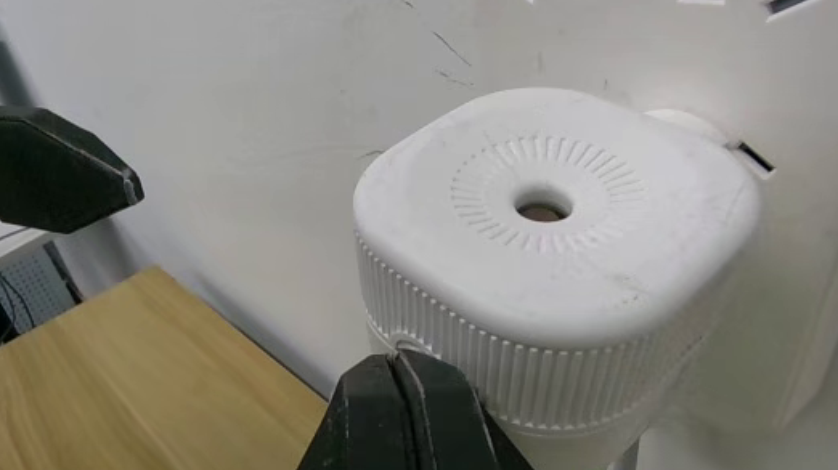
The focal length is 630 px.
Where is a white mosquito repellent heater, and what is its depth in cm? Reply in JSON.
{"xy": [553, 235], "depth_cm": 8.9}
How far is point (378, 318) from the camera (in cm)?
10.2
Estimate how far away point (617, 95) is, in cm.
13.7
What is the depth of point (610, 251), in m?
0.09
